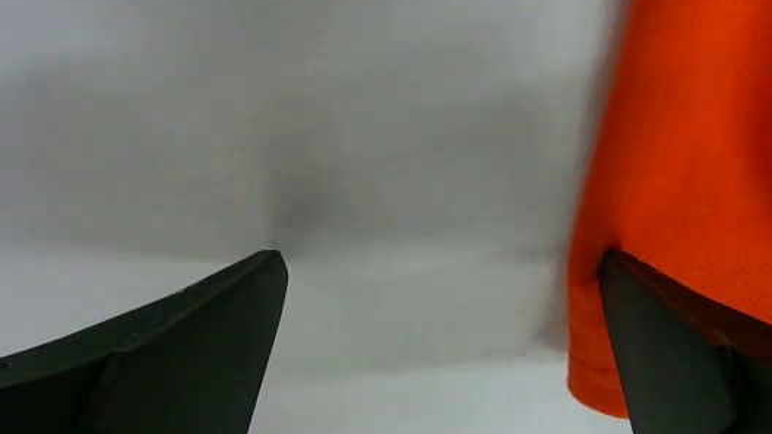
<question>Measure the gap from the fingertips to the orange cloth located at (765, 162). Roughly is fine.</question>
<answer>3 in in a straight line.</answer>
